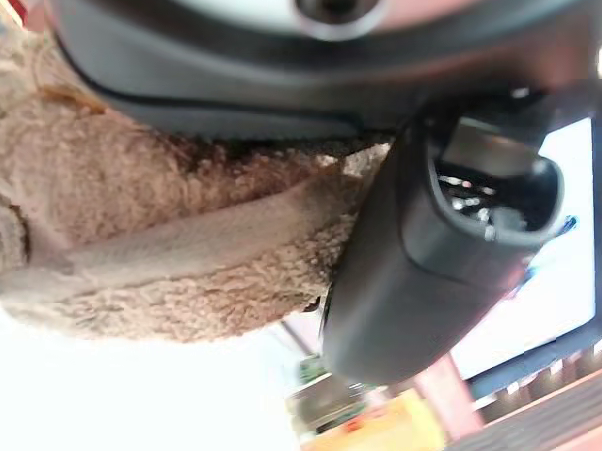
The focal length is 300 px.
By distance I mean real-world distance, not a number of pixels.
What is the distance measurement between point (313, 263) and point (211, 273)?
2.8 cm

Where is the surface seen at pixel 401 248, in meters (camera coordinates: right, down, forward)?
(0.021, 0.005, 0.062)

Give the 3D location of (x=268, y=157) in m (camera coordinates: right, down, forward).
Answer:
(-0.008, -0.016, 0.074)

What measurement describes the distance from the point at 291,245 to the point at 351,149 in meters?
0.029

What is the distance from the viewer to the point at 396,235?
63mm

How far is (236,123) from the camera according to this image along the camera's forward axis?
6.3 cm

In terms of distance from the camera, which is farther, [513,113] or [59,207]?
[59,207]

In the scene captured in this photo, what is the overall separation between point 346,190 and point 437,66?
0.034m

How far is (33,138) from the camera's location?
0.261ft

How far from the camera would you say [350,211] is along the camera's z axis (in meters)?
0.079

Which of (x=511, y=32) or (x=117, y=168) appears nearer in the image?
(x=511, y=32)

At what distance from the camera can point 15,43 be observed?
0.246 feet

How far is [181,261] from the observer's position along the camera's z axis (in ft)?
0.272

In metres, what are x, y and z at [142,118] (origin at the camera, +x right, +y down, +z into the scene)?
(-0.032, -0.022, 0.064)

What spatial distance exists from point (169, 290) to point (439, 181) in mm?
75

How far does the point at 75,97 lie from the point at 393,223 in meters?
0.084

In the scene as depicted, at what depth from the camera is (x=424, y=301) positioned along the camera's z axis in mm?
69

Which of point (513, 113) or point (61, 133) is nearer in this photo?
point (513, 113)

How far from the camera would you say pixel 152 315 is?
9.4 centimetres

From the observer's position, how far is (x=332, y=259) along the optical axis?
8.4 centimetres

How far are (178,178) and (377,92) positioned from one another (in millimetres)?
53
